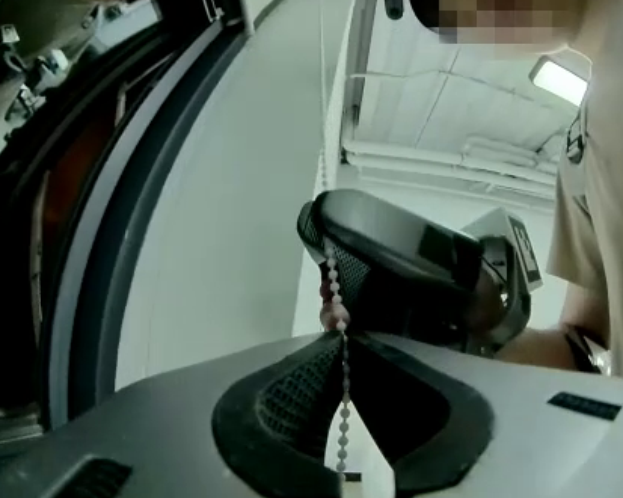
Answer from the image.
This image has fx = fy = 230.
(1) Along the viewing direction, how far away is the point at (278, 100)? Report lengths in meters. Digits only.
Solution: 0.348
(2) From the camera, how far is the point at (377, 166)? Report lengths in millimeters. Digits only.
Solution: 1764
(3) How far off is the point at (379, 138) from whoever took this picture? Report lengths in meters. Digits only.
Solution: 1.944
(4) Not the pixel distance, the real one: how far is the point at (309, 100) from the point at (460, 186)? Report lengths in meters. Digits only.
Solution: 2.151
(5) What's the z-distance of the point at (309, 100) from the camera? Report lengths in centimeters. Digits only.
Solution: 34.1
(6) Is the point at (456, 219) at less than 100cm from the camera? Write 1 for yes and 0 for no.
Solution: 0
